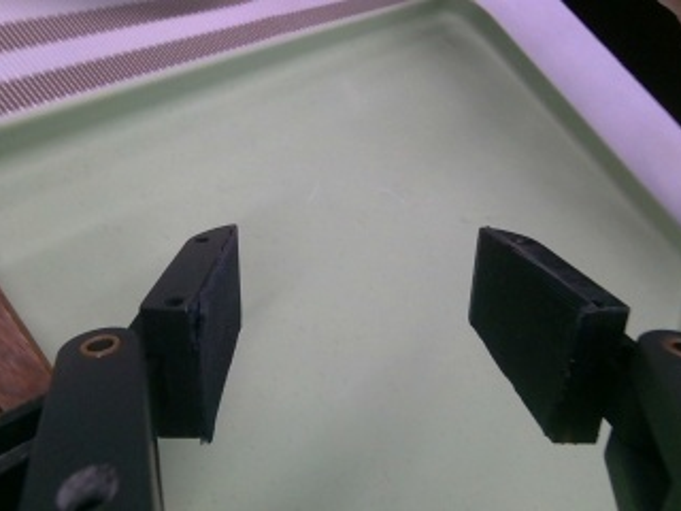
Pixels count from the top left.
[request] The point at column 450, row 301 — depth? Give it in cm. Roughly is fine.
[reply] 20 cm
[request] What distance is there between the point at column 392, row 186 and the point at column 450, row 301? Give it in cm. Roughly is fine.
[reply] 6 cm
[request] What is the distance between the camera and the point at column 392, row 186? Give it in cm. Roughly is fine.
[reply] 22 cm
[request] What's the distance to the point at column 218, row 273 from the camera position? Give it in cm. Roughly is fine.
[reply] 8 cm
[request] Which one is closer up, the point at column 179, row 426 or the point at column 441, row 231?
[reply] the point at column 179, row 426
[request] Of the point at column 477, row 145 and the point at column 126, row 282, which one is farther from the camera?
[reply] the point at column 477, row 145
